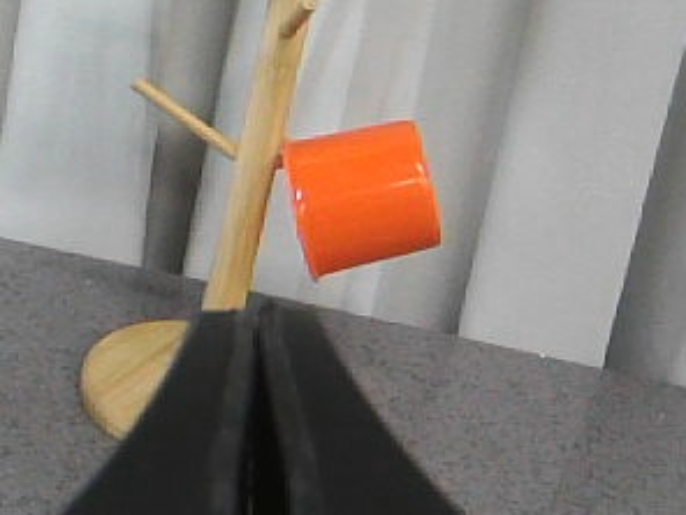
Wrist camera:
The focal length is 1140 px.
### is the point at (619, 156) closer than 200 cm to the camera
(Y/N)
Y

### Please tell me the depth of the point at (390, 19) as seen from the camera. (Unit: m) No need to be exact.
approx. 0.68 m

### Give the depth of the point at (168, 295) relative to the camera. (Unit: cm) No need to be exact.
approx. 71 cm

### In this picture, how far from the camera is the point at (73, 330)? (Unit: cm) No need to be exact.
approx. 64 cm

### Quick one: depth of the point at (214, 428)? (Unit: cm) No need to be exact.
approx. 9 cm

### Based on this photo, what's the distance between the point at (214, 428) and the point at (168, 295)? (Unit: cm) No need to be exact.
approx. 63 cm

